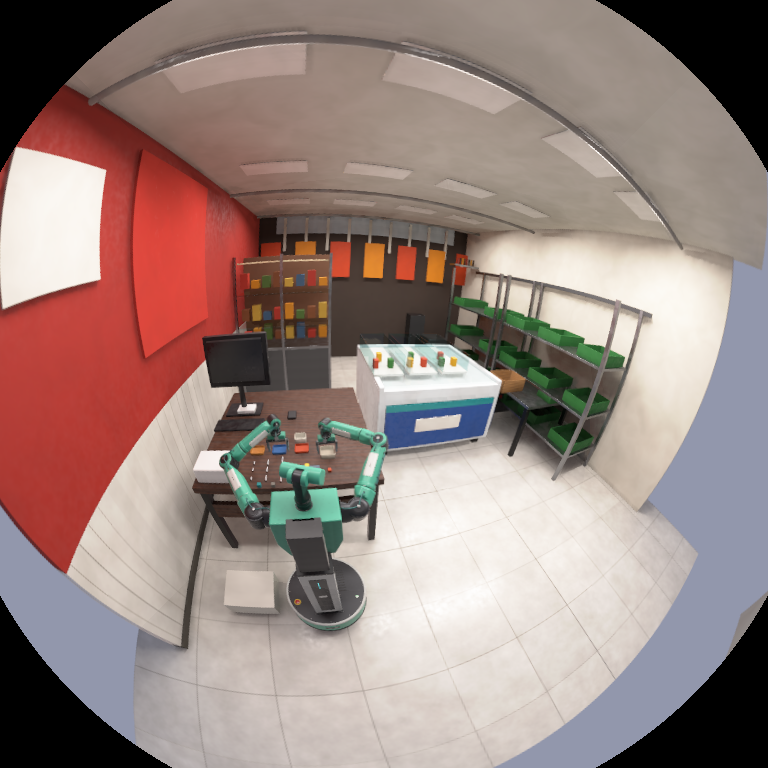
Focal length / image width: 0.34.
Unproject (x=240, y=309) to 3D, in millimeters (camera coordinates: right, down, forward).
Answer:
(-2419, -1256, 3885)

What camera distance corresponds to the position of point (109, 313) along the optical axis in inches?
35.51

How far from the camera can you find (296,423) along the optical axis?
2.28 meters

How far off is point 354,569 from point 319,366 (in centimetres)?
322.5

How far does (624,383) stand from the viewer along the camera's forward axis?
97.33 inches

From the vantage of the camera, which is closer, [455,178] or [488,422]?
[455,178]

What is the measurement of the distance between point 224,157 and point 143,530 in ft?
9.98

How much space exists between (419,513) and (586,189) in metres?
3.63

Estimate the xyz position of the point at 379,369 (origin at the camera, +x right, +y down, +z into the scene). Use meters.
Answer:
(-0.053, -0.171, 3.115)

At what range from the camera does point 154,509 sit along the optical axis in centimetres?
121.3

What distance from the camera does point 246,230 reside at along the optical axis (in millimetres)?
3709

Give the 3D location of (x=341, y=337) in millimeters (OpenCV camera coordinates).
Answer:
(-1018, -1114, 6210)

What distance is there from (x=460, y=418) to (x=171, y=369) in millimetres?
3168

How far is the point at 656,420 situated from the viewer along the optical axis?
6.470 ft

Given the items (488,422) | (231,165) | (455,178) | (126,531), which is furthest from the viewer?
(488,422)

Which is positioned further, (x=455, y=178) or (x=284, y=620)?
(x=455, y=178)

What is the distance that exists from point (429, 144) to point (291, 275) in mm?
3237

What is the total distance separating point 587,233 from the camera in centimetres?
264.6

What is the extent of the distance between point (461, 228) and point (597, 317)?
3779 millimetres

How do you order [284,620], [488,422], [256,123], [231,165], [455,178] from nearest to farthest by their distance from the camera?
[256,123], [284,620], [231,165], [455,178], [488,422]

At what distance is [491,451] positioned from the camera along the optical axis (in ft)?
11.19

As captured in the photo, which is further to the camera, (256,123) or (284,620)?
(284,620)

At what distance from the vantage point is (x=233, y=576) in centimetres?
142.6
